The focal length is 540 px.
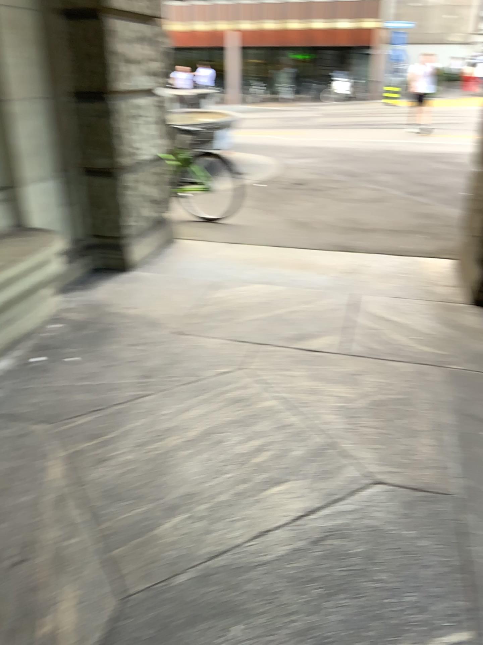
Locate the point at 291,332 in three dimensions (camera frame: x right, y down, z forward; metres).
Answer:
(0.31, 0.10, 3.21)

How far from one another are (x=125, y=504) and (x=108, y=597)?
0.37 meters

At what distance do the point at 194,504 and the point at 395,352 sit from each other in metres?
1.53

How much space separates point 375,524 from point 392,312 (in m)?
1.84

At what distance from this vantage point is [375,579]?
5.44 feet

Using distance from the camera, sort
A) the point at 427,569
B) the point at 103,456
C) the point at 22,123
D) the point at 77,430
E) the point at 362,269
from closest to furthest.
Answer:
1. the point at 427,569
2. the point at 103,456
3. the point at 77,430
4. the point at 22,123
5. the point at 362,269

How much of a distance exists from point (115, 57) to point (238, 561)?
3.32m

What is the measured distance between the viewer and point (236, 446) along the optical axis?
7.37ft

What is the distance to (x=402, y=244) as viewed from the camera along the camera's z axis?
4785 mm

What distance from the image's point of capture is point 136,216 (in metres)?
4.18

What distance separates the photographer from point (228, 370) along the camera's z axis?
2809 mm

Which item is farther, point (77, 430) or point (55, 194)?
point (55, 194)

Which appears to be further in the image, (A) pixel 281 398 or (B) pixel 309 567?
(A) pixel 281 398

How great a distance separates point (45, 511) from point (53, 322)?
1.59 m

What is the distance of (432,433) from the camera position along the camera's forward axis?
2309 mm

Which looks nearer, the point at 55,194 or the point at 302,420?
the point at 302,420

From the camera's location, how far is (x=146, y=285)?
3916 millimetres

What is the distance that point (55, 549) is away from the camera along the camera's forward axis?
175 cm

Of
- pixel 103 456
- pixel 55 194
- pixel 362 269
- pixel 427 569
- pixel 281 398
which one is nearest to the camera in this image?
pixel 427 569

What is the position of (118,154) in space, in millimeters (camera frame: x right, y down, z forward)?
(-896, -1183, 3947)

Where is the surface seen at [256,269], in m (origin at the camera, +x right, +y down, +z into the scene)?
(0.13, -0.36, 4.25)

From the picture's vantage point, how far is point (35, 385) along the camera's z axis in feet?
8.68

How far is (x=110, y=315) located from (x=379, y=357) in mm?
1670
